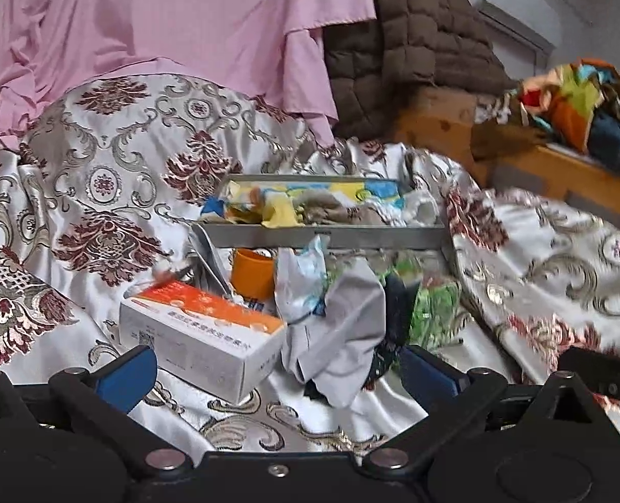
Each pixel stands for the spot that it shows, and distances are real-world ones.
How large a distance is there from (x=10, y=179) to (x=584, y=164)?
0.880 m

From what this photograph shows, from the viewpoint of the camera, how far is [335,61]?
95.5 centimetres

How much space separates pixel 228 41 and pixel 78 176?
2.449 feet

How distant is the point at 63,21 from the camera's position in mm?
789

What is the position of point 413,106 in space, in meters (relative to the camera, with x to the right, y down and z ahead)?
(0.270, -0.368, 0.907)

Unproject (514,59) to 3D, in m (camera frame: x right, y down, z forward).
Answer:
(1.198, -1.098, 1.772)

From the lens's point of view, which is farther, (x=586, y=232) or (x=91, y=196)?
(x=91, y=196)

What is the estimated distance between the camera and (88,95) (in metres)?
0.696

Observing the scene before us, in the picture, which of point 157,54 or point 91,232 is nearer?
point 91,232

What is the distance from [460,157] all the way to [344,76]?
1.318 feet

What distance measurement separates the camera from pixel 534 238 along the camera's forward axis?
0.483 m

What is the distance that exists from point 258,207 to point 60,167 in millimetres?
375

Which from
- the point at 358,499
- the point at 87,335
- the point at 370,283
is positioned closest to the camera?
the point at 358,499

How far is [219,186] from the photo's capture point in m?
0.693

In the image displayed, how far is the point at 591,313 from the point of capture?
1.259 feet

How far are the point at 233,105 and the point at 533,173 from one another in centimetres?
64.1

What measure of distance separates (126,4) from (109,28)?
93mm

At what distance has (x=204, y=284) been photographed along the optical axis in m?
0.377

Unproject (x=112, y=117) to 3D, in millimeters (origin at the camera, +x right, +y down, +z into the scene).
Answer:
(-386, -268, 651)

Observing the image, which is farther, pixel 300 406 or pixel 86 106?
pixel 86 106

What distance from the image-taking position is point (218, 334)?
0.282 metres

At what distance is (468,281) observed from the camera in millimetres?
436

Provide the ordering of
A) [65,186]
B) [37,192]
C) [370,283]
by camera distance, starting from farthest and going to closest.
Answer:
[65,186]
[37,192]
[370,283]
